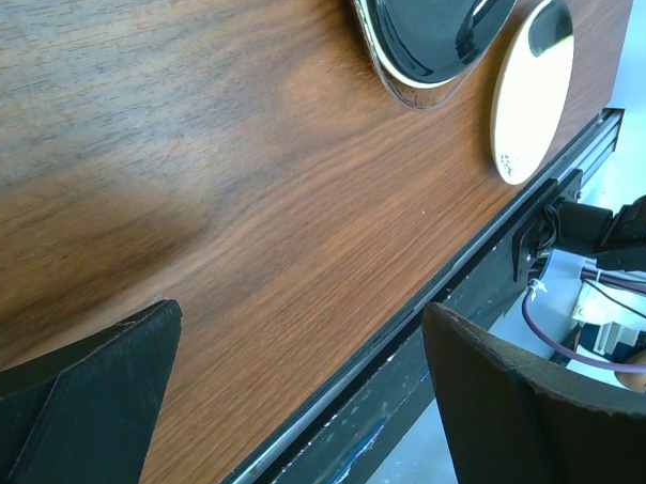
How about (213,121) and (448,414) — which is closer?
(448,414)

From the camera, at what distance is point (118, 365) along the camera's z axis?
3.99 inches

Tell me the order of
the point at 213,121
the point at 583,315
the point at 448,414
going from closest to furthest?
the point at 448,414 → the point at 213,121 → the point at 583,315

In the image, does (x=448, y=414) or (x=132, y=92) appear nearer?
(x=448, y=414)

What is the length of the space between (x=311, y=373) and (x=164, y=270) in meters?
0.135

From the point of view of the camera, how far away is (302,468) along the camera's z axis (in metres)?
0.289

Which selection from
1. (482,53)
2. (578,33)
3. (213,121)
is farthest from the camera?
(578,33)

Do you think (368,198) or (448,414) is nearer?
(448,414)

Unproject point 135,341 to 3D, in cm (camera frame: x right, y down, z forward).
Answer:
(-5.0, 2.6, 11.1)

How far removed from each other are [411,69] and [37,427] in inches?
8.23

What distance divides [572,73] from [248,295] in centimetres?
45.6

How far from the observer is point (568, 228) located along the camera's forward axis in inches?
19.35

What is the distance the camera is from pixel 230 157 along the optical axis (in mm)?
178

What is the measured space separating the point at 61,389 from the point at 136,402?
36 mm

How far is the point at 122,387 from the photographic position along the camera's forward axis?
0.104m

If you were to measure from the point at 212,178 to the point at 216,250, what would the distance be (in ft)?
0.108

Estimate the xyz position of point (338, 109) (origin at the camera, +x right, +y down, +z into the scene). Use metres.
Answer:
(0.008, -0.068, 0.215)

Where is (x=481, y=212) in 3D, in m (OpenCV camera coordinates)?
(0.148, -0.028, 0.388)

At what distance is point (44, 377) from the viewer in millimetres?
79

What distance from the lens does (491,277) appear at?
449mm

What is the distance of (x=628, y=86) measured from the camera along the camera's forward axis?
0.638 metres

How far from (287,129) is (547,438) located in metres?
0.162

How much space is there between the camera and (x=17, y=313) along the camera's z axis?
13.7 centimetres
